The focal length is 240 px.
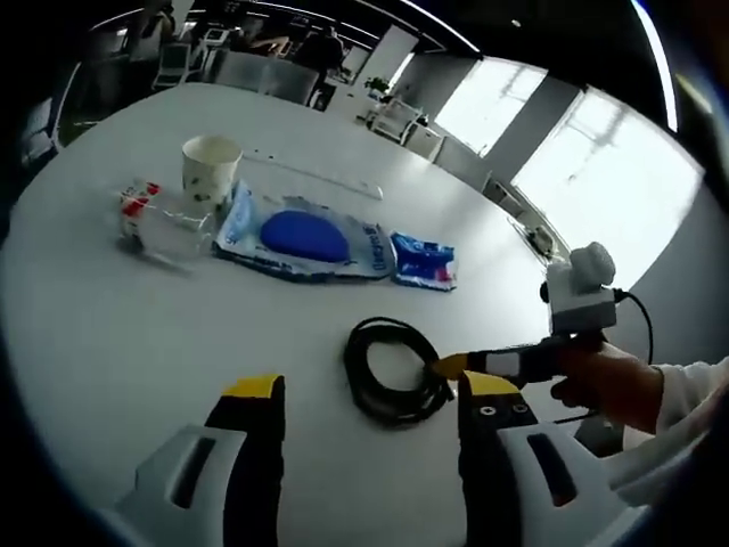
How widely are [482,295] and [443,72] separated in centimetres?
534.3

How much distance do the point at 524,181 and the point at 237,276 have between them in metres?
2.87

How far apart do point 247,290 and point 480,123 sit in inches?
149.27

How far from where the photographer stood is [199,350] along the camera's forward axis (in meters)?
0.14

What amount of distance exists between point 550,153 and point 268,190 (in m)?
2.86

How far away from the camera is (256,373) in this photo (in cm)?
16.0

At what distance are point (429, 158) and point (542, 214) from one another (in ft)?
6.53

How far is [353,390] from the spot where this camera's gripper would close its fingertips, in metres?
0.09

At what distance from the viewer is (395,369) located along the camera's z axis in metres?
0.23

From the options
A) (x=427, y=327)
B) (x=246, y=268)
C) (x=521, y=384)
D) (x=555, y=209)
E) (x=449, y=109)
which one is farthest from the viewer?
(x=449, y=109)

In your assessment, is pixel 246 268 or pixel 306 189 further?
pixel 306 189

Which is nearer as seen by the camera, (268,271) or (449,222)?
(268,271)

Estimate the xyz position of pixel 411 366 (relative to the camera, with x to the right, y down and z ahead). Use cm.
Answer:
(4.2, 10.0, 23.9)

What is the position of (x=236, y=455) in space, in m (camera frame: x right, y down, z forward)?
(-0.040, 0.054, 0.046)

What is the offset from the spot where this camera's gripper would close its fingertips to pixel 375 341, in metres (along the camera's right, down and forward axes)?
(0.006, 0.021, 0.114)

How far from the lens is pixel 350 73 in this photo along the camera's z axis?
13.161 feet

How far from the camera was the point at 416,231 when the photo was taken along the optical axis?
1.477ft

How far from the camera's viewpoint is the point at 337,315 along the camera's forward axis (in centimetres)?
23.7

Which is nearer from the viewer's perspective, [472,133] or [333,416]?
[333,416]

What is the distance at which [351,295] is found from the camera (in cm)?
26.4

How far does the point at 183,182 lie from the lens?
17.7cm

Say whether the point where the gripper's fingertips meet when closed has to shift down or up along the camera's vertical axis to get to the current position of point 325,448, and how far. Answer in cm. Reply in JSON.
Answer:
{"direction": "down", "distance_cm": 8.4}

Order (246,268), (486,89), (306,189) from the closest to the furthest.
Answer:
(246,268)
(306,189)
(486,89)

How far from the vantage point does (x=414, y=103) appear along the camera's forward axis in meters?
4.29

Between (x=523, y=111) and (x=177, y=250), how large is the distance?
136.39 inches

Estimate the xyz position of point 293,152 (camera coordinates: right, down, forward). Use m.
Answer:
(-0.159, -0.241, 0.428)

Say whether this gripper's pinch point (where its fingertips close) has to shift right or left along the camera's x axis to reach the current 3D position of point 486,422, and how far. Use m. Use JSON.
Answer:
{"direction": "right", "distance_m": 0.043}
